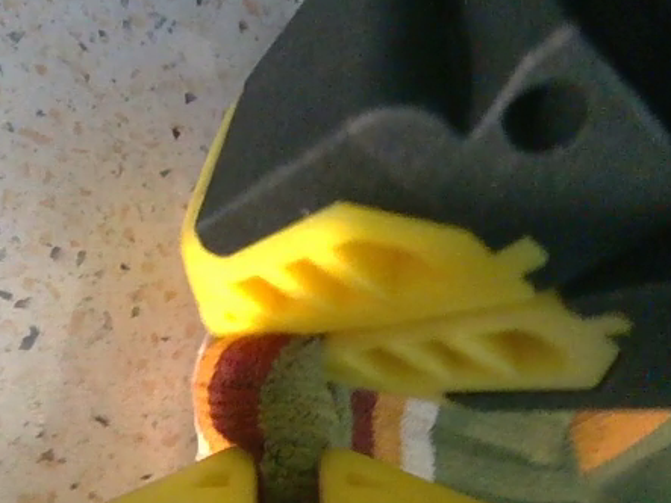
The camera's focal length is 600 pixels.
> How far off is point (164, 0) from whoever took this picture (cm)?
11.8
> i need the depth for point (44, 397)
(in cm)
9.4
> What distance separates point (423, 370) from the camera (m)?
0.087
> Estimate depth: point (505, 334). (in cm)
7.1
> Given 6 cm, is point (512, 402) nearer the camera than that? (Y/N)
N
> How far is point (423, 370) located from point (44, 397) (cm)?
6.2
